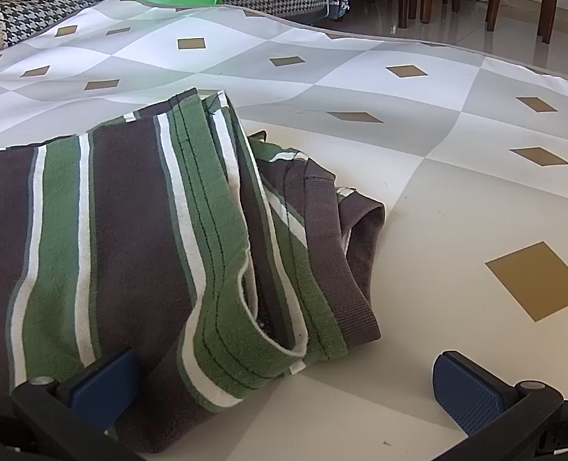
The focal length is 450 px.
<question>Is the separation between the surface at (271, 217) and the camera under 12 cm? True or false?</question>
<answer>false</answer>
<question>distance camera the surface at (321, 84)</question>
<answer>51 cm</answer>
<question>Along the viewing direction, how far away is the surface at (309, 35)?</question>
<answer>74 cm</answer>
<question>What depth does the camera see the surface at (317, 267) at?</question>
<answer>17 cm</answer>
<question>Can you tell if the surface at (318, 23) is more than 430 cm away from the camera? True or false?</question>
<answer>false</answer>
